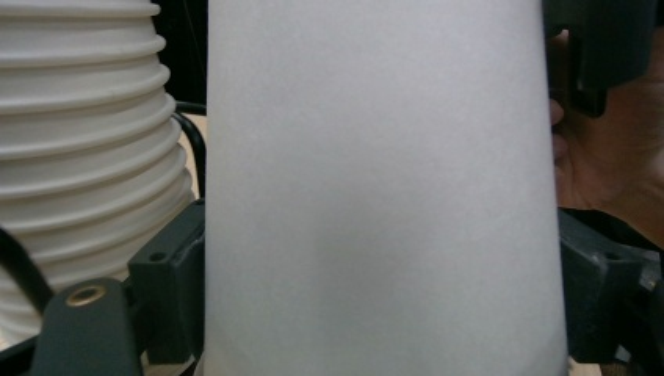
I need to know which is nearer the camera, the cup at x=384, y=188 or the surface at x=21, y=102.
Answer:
The cup at x=384, y=188, it seems.
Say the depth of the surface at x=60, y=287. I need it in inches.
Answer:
4.6 inches or so.
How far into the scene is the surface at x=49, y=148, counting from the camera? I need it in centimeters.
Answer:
Looks like 9.8 centimeters.
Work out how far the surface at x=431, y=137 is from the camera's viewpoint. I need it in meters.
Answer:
It's about 0.048 meters away.
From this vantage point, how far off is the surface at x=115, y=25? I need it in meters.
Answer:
The depth is 0.103 meters.
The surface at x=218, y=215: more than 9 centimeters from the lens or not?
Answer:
Nope
